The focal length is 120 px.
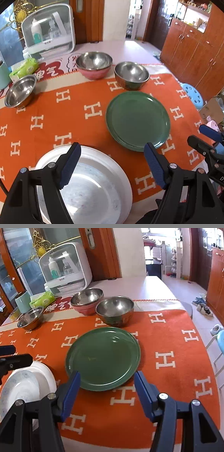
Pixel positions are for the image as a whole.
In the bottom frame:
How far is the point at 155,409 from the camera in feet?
0.22

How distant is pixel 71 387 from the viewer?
8.8 cm

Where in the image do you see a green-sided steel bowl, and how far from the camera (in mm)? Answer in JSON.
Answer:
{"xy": [115, 310], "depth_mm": 350}

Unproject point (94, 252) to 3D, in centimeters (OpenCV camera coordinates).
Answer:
(-9.8, -52.2, 55.5)

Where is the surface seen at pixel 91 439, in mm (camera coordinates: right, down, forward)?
(-36, 181, 155)

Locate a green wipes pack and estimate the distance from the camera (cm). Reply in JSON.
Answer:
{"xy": [42, 300], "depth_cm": 52.7}

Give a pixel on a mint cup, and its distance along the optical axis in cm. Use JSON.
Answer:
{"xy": [23, 302], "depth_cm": 54.4}

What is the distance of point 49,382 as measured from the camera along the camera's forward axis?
0.764ft

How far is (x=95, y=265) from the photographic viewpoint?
2.013 ft

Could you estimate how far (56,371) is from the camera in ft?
0.89

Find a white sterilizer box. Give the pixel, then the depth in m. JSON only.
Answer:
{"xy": [66, 267], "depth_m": 0.524}

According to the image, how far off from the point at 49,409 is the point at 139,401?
18.0cm

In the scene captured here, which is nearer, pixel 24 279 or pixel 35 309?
pixel 35 309

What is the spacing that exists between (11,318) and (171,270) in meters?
3.35

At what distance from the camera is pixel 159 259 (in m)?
2.01

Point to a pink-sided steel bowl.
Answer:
(87,301)

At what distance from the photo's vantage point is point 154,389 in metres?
0.09

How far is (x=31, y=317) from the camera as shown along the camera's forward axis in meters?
0.47

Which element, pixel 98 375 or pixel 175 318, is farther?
pixel 175 318

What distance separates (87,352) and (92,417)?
0.518 feet

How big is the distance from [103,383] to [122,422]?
8.5 cm

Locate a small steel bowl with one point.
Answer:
[31,320]

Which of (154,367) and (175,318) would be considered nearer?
(154,367)
